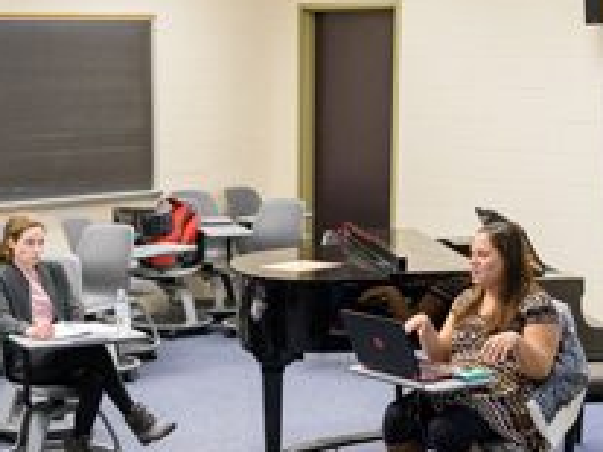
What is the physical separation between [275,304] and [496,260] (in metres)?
0.89

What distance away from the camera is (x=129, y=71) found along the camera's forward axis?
8.38m

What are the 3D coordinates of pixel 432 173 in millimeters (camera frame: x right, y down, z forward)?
(798, -322, 8280)

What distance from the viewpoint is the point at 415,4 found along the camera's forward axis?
321 inches

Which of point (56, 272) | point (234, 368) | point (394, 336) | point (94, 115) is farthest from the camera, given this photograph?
point (94, 115)

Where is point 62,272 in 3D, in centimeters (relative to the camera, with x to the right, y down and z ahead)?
(-101, 20, 558)

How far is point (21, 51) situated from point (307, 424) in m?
3.27

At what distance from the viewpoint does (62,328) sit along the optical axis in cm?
491

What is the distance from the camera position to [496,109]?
25.5 ft

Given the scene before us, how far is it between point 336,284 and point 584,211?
3093 mm

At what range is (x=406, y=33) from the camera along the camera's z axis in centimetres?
824

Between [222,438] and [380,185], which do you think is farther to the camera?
[380,185]

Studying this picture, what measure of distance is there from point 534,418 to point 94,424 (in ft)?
6.83

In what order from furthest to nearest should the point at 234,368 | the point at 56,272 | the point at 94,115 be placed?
1. the point at 94,115
2. the point at 234,368
3. the point at 56,272

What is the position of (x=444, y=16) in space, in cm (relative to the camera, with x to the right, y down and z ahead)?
(84, -125, 801)

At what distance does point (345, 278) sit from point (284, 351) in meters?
0.36

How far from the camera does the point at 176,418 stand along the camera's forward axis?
5.99 metres

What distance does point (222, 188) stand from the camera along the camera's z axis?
29.5 feet

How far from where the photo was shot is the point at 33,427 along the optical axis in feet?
16.7

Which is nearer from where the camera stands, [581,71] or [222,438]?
[222,438]

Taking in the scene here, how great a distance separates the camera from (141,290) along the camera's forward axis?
8419mm

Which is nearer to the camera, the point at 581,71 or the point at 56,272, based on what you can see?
the point at 56,272

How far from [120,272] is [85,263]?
0.66 feet
